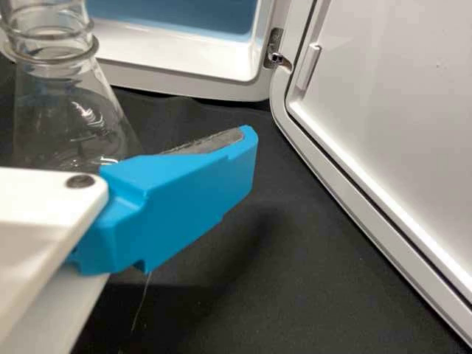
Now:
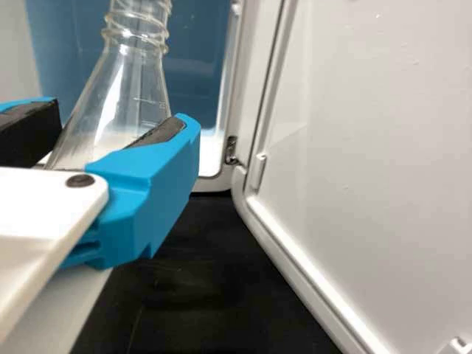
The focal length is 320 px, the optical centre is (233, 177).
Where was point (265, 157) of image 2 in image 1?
[319, 48]
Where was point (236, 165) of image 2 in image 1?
[279, 65]
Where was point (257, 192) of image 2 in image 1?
[303, 96]
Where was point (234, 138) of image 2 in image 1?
[279, 31]
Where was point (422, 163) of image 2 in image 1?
out of view
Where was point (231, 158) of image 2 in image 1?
[273, 55]
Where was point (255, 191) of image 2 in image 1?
[301, 94]
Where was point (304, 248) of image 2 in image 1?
[360, 155]
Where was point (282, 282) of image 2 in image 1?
[325, 197]
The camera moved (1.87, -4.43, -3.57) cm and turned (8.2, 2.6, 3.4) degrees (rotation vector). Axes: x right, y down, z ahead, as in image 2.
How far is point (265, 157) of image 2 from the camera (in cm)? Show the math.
In image 1: (319, 48)
Lens distortion: small
Without the rotation = (319, 48) rotated by (-8.2, -2.6, -3.4) degrees = (294, 96)
Parallax in y = 96 - 157 = -61 px
Pixels from centre = 96 - 177 = -81 px
Depth = (focal length · move down - pixels from centre · move ahead) / parallax = (320 · (-4.43) - (-81) · (-3.57)) / (-61) = (-1417.6 - 289.17) / (-61) = -1706.77 / (-61) = 28.0 cm
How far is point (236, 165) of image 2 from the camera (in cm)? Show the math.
In image 1: (279, 65)
Lens distortion: small
Without the rotation = (279, 65) rotated by (-8.2, -2.6, -3.4) degrees = (258, 113)
Parallax in y = 113 - 165 = -52 px
Pixels from centre = 113 - 177 = -64 px
Depth = (focal length · move down - pixels from centre · move ahead) / parallax = (320 · (-4.43) - (-64) · (-3.57)) / (-52) = (-1417.6 - 228.48) / (-52) = -1646.08 / (-52) = 31.7 cm
